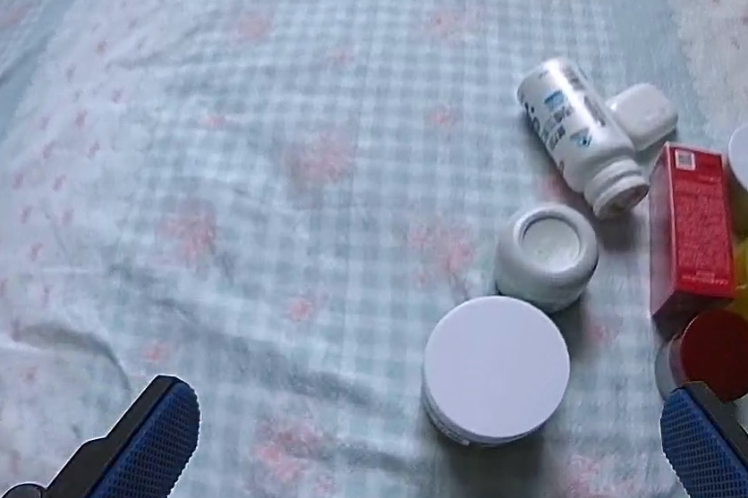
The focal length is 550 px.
Operator: From the camera's view, which side of the white lid @ column 494, row 359 should I push, left or right, to slide it toward the dark red lid @ column 718, row 351?
Robot: Left.
Operator: If the image is turned a quarter turn counterclockwise, does the white lid @ column 494, row 359 end up lower or higher than the dark red lid @ column 718, row 351?
Robot: Lower.
